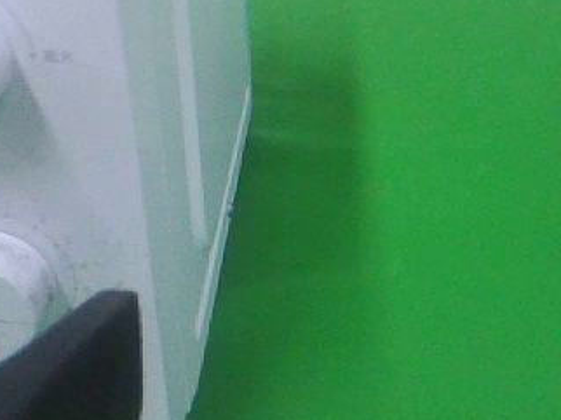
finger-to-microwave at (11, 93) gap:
158 mm
